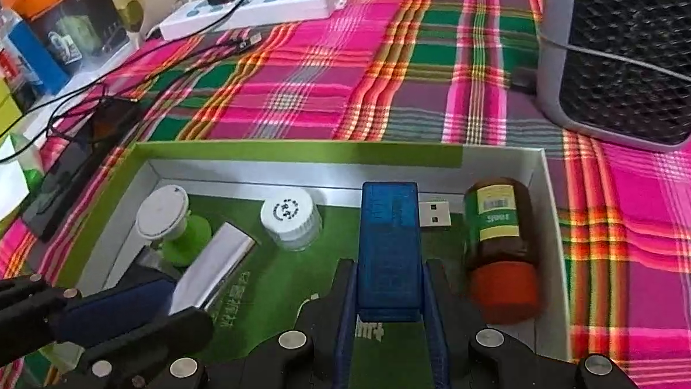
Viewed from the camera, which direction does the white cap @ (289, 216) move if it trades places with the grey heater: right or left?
Right
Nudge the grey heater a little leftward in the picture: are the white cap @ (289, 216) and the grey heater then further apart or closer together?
Closer together
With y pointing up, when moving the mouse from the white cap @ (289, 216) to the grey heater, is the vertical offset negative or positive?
Positive
